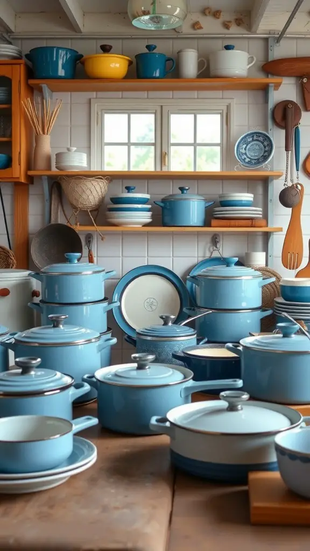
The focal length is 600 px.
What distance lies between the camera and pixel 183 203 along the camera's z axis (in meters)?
3.13

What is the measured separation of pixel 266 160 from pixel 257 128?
0.79 ft

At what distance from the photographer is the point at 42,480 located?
1018mm

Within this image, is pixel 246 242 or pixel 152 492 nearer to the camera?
pixel 152 492

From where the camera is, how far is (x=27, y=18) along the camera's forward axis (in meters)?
3.35

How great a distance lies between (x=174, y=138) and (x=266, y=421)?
2.50 metres

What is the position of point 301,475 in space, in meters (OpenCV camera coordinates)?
(0.23, 0.32, 0.96)

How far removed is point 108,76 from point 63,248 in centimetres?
95

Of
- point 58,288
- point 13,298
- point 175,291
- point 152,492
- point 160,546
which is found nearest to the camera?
point 160,546

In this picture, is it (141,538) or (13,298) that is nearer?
(141,538)

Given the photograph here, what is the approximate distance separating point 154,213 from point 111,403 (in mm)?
2131

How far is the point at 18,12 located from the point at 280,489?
3098 mm

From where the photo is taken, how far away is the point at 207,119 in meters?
3.37

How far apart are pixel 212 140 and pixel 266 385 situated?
219 cm

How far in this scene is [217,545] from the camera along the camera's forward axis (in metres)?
0.91

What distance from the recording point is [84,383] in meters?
1.35

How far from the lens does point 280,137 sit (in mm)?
3352

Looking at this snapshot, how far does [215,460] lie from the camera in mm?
1103

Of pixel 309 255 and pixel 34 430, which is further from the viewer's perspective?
pixel 309 255

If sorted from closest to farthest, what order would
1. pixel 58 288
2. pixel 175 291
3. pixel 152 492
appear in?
1. pixel 152 492
2. pixel 58 288
3. pixel 175 291

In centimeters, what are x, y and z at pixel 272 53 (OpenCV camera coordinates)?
(64, -122, 330)

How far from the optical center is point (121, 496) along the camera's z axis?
1.04 meters

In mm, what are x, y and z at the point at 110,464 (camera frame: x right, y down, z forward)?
(-89, 377, 1200)
